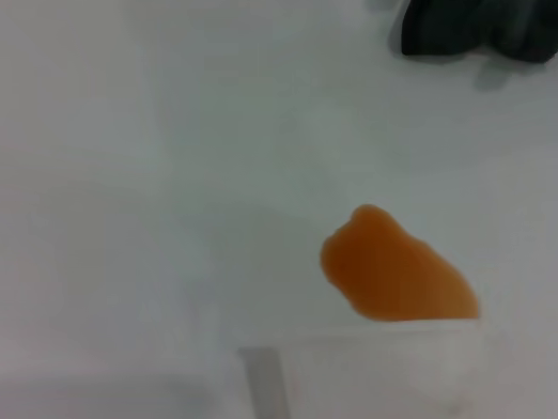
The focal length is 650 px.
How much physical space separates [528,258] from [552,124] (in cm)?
7.3

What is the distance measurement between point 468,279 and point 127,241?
148mm

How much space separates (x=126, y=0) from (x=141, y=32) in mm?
21

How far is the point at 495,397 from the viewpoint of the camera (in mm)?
268

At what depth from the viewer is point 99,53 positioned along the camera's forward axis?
0.31 meters

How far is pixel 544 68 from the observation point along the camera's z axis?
33.6 centimetres

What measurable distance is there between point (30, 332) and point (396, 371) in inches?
5.79

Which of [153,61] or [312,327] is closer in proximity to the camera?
[312,327]

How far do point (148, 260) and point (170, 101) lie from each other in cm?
8.0

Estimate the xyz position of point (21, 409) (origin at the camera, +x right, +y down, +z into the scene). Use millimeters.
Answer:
(-97, 76, 247)

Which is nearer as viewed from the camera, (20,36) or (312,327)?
(312,327)

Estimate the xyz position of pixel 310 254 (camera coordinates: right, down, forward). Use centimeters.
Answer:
(1.4, 2.0, 28.3)

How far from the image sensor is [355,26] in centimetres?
33.5

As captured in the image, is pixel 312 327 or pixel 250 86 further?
pixel 250 86

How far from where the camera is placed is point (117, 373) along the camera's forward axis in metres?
0.26

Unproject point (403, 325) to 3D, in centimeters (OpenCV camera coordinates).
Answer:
(5.2, 4.8, 27.4)

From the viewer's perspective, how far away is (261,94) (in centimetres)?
31.3

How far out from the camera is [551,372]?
27.4 centimetres

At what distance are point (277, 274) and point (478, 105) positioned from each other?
134 millimetres

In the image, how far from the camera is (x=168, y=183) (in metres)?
0.29

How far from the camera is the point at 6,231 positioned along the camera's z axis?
0.27m
